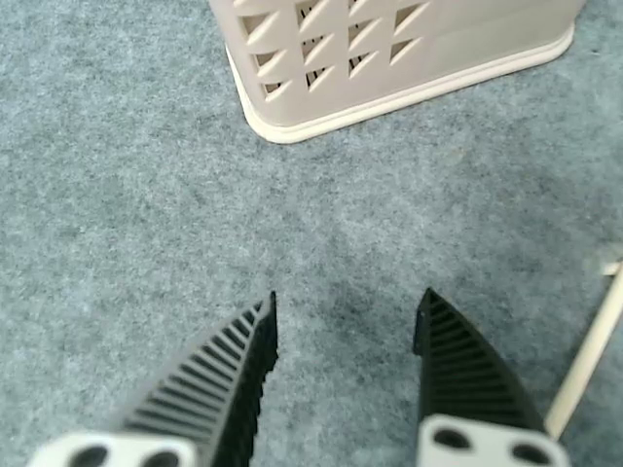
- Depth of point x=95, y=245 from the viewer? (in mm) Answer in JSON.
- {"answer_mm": 170}
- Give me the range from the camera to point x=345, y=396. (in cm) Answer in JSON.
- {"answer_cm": 15.1}
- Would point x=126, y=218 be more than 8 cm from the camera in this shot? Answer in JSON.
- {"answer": true}
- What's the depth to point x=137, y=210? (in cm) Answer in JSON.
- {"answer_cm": 17.4}
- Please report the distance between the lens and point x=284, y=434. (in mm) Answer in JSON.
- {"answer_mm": 151}
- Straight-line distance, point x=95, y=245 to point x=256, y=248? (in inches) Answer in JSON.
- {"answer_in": 2.4}
